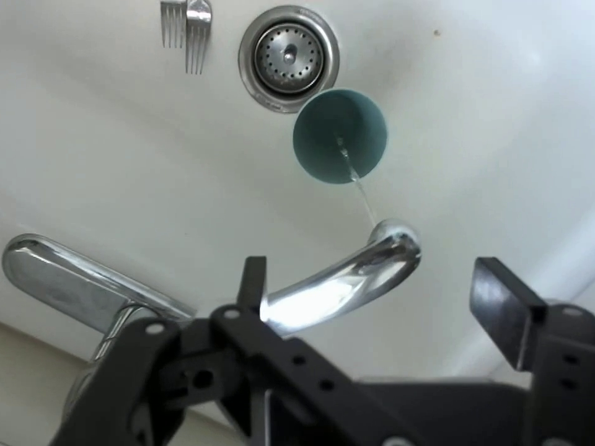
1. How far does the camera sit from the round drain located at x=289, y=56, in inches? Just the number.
20.8
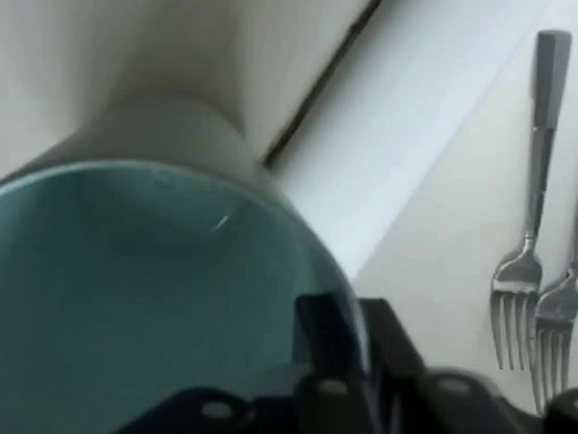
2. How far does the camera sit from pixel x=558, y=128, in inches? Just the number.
18.9
